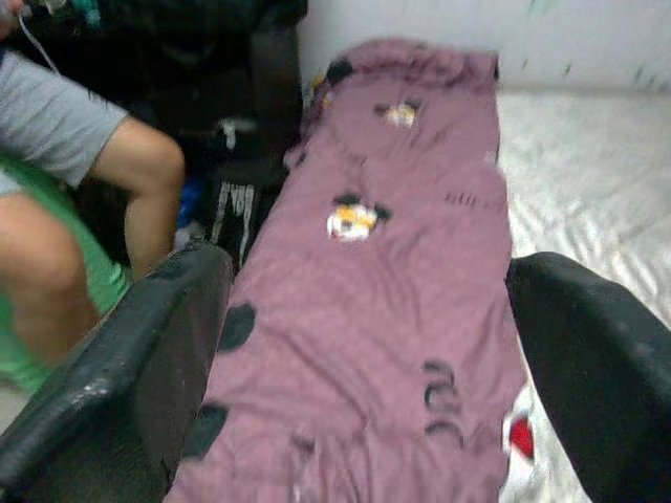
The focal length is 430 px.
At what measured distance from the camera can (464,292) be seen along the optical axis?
0.62 m

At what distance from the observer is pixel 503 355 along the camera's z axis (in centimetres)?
53.3

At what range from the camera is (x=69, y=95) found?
0.84 m

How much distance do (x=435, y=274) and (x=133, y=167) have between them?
26.28 inches

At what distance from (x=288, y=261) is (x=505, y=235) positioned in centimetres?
37.2

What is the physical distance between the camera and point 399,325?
1.913 ft

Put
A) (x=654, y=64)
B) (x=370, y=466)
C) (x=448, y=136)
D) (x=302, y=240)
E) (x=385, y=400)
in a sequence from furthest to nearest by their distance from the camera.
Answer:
(x=654, y=64)
(x=448, y=136)
(x=302, y=240)
(x=385, y=400)
(x=370, y=466)

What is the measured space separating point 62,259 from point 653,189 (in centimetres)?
109.9

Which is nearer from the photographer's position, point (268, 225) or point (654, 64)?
point (268, 225)

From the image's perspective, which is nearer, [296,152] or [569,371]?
[569,371]

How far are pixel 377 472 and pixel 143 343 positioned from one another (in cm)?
37.3

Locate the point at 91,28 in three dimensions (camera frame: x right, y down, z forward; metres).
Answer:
(-0.605, -0.539, 1.054)

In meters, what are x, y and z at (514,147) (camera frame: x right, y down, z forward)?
(0.423, -0.239, 1.021)

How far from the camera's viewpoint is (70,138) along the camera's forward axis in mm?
840

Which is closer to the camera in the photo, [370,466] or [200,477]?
[370,466]

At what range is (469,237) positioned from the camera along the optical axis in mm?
727

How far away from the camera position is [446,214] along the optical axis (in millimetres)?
778

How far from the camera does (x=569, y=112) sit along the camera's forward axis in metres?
1.18

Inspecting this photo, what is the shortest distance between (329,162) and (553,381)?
0.89 m

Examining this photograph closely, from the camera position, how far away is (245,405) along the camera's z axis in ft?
1.63

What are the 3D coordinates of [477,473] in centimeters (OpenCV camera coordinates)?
(13.4, 21.5, 40.8)

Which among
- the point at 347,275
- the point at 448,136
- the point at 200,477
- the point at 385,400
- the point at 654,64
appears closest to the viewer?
the point at 200,477

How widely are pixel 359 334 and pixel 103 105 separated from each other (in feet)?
2.38
